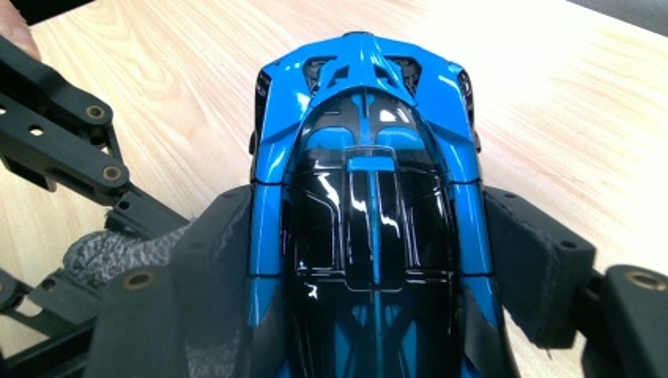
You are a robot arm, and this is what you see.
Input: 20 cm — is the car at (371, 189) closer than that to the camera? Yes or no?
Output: yes
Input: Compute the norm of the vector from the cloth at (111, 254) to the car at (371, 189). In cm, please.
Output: 8.3
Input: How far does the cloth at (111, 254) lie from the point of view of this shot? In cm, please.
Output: 10.4
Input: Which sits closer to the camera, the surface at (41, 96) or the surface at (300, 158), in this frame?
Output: surface at (300, 158)
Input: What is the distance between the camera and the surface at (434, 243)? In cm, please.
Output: 7.8
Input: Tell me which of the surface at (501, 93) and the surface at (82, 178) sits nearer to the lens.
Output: surface at (82, 178)
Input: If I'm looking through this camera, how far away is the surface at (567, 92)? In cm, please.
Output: 26.2
